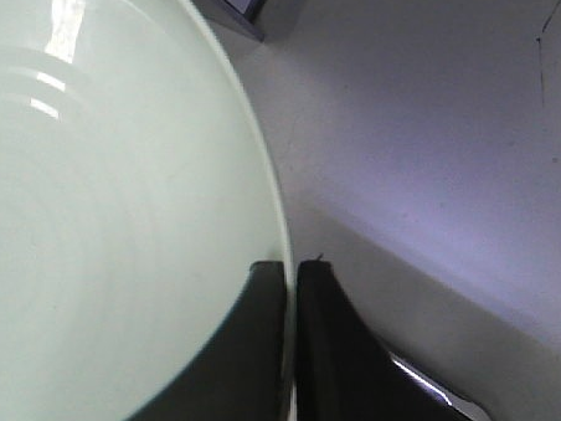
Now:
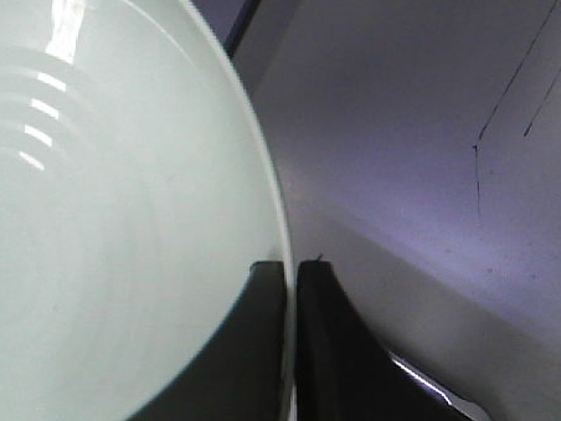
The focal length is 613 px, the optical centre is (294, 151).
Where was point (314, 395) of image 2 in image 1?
on the gripper
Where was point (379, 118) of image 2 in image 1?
[438, 16]
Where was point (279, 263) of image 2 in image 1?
on the gripper
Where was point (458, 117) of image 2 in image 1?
[520, 12]
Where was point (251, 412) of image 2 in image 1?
on the gripper
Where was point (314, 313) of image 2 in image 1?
on the gripper
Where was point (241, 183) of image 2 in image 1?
moved
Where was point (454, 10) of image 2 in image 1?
out of view
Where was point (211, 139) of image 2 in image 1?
moved
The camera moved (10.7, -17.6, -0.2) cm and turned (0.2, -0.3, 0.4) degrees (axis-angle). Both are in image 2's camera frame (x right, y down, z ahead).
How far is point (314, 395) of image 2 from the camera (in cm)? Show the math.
Match in image 1: it moves with the camera, so can't triangulate
Depth by eye ~ 7.8 cm
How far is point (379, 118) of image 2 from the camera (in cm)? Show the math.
Match in image 1: (438, 16)
Lens distortion: small
With the camera's turn undone = (438, 16) rotated by (-0.2, 0.3, -0.4) degrees = (440, 17)
Shift in y = 17 - 118 = -101 px
Pixels from centre = 17 - 151 = -134 px
Depth = (focal length * move down - pixels from centre * move ahead) / shift = (613 * (-17.6) - (-134) * (-0.2)) / (-101) = (-10788.8 - 26.8) / (-101) = -10815.6 / (-101) = 107.1 cm
